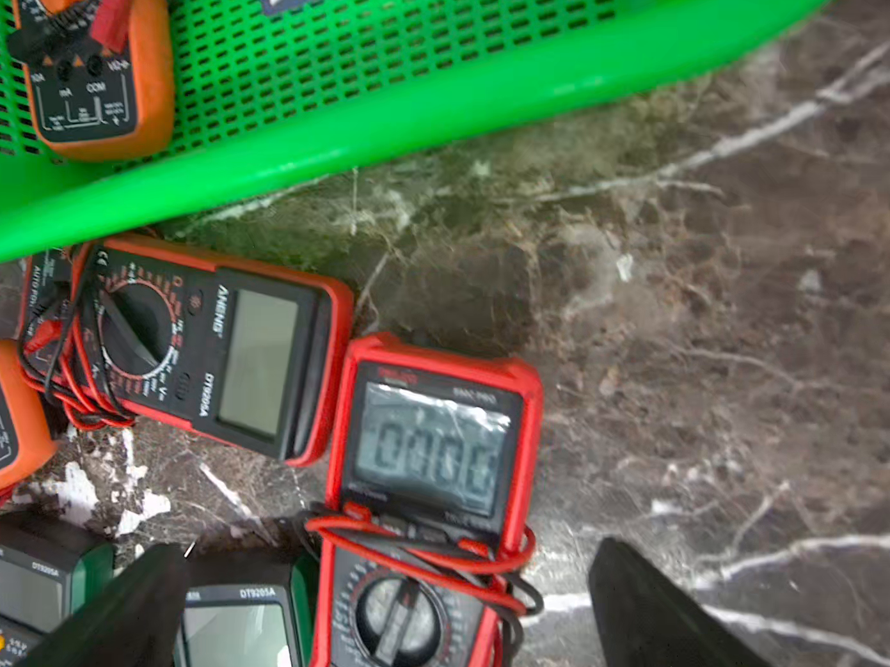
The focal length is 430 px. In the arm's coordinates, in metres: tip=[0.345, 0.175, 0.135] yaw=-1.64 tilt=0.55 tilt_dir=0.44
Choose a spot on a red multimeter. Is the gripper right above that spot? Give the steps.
Red multimeter: pixel (439, 415)
Spot straight below the gripper: (443, 465)
Gap right in the picture ≈ -0.001 m
Gap up in the picture ≈ 0.018 m
Picture right, in the arm's axes = (cos(yaw), sin(yaw)) = (cos(-1.64), sin(-1.64)) = (-0.069, -0.998)
Picture up, in the arm's axes = (-sin(yaw), cos(yaw)) = (0.998, -0.069)
Move = gap right × picture right + gap up × picture up = -0.001 × (-0.069, -0.998) + 0.018 × (0.998, -0.069) = (0.018, 0.000) m
New position = tip + move = (0.345, 0.175) + (0.018, 0.000) = (0.363, 0.175) m
Length of the move = √(0.018² + 0.000²) = 0.018 m
Lined up (within 0.02 m)? 0.018 < 0.02, so yes
